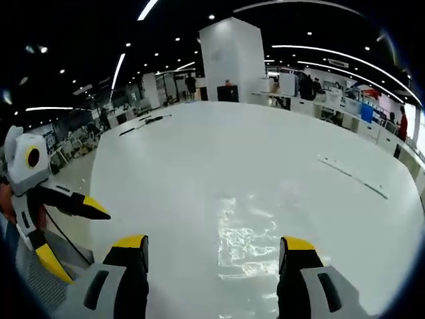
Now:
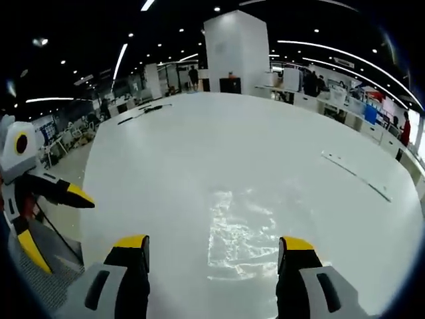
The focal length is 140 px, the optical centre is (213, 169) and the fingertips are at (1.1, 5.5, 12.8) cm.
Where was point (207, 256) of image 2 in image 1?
[217, 257]
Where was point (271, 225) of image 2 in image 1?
[273, 227]
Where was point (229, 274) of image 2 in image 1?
[236, 271]
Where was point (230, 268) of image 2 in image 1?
[236, 267]
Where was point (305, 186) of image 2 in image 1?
[303, 190]
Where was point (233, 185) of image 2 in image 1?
[236, 192]
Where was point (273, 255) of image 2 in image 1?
[275, 254]
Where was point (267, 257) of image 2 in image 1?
[270, 255]
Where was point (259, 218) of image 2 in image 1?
[262, 221]
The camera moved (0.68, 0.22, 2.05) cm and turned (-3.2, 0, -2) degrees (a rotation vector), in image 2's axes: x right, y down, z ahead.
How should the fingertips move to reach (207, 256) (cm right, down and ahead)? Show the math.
Same point in image 1: (217, 257)
Lens distortion: too large to triangulate
Depth by eye ~ 15.3 cm
Right of the camera ~ -0.8 cm
Down from the camera ~ 11.0 cm
Offset = (right, down, depth) - fingertips = (-0.8, 11.0, 15.3) - (1.1, 5.5, 12.8) = (-1.9, 5.5, 2.5) cm
Is that point where the fingertips would close? no
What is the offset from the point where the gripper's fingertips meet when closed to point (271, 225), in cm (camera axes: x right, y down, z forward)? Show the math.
Same point in image 1: (273, 227)
Lens distortion: too large to triangulate
Depth by eye ~ 18.0 cm
Right of the camera ~ 8.5 cm
Down from the camera ~ 8.1 cm
Offset = (right, down, depth) - fingertips = (8.5, 8.1, 18.0) - (1.1, 5.5, 12.8) = (7.4, 2.6, 5.2) cm
Is that point where the fingertips would close? no
